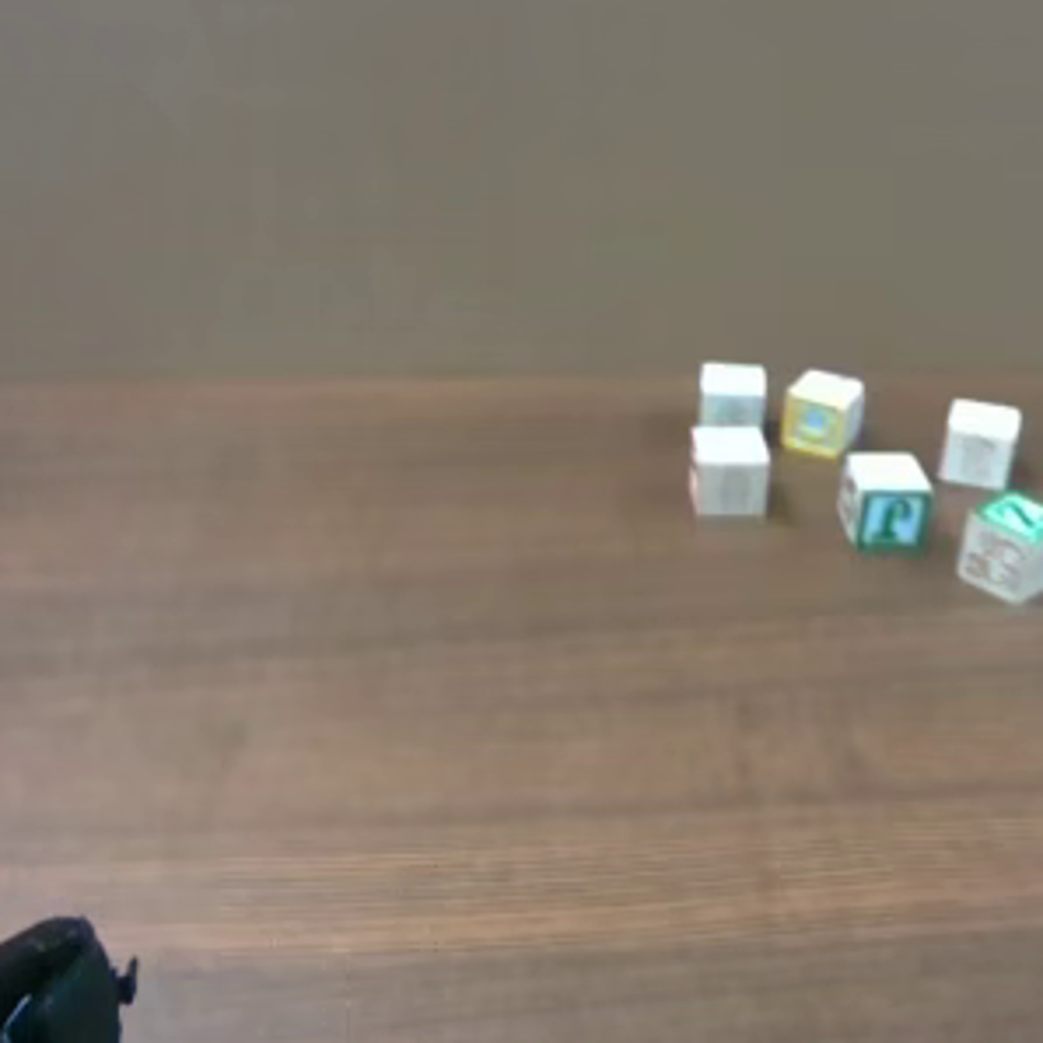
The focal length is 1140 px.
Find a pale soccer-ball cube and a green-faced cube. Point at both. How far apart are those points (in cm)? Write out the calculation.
Pale soccer-ball cube: pixel (1013, 526), depth ≈ 43.8 cm
Green-faced cube: pixel (883, 481), depth ≈ 46.9 cm
Offset across the image ≈ 4.9 cm
Depth offset = 46.9 - 43.8 = 3.1 cm
Distance = √(offset across the image² + depth offset²) = √(4.9² + 3.1²) = 5.8 cm
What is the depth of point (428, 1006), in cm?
28.4
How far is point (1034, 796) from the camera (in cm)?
35.6
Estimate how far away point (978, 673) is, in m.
0.407
